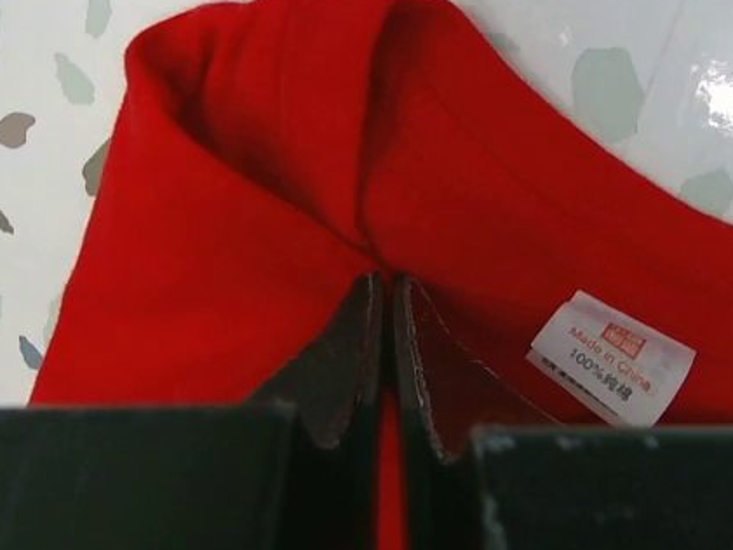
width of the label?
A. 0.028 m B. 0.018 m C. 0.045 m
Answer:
A
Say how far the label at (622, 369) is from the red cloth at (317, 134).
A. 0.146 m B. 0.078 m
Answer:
B
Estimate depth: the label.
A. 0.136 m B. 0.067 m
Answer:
A
